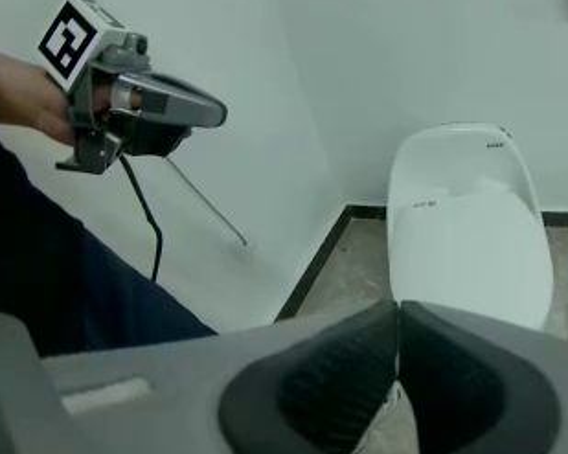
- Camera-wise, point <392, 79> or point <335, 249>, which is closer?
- point <392, 79>
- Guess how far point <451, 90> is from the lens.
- 75.5 cm
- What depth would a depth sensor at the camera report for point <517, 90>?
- 60.8 cm
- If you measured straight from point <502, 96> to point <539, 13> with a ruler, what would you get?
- 30.6 cm
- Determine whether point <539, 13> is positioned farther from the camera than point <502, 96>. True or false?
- false
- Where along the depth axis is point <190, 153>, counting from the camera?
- 83.5 cm
